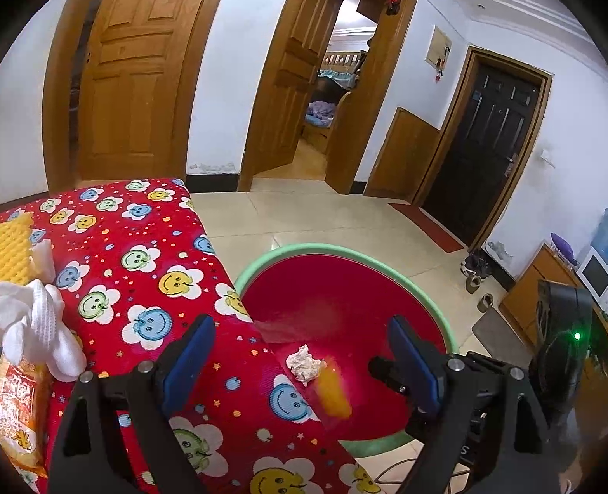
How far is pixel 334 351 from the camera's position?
1.321 feet

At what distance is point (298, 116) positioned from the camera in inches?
77.42

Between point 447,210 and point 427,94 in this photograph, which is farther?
point 447,210

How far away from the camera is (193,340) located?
91mm

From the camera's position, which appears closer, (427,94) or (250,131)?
(250,131)

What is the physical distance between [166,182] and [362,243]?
4.137 feet

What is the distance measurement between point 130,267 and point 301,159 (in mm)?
2510

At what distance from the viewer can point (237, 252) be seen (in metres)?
1.07

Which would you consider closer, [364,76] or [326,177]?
[364,76]

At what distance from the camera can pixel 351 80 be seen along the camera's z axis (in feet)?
8.62

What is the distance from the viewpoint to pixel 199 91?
1.00 m

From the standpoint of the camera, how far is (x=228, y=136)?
126.3cm

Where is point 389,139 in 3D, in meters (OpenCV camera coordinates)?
(0.742, -0.928, 1.824)

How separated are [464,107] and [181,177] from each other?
104.63 inches

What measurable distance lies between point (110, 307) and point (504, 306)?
2.01m

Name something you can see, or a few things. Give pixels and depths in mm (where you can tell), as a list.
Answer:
- orange snack wrapper (23, 414)
- red smiley-flower cloth (151, 235): 205 mm
- crumpled white paper ball (304, 363): 386 mm
- yellow foam sheet (13, 251)

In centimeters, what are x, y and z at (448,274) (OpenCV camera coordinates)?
(100.7, 19.0, 143.7)

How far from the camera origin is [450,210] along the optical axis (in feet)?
6.97
